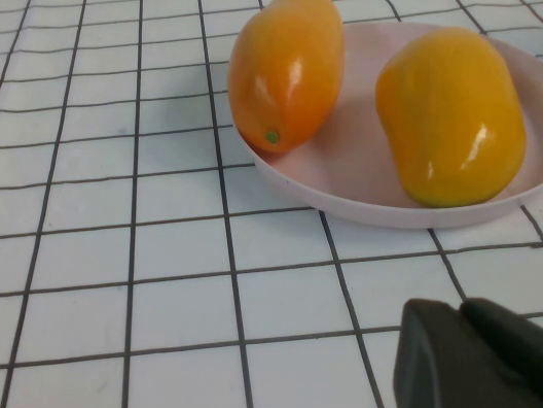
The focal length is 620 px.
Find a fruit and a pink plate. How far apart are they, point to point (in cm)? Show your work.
Fruit: at (286, 72), depth ≈ 30.6 cm
Pink plate: at (342, 172), depth ≈ 33.4 cm
Gap in the image plane ≈ 5.8 cm
Depth gap = 33.4 - 30.6 = 2.8 cm
Straight-line distance = sqrt(gap in the image plane^2 + depth gap^2) = sqrt(5.8^2 + 2.8^2) = 6.4 cm
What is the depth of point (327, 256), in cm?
29.3
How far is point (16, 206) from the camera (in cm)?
33.8
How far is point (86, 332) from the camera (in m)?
0.27
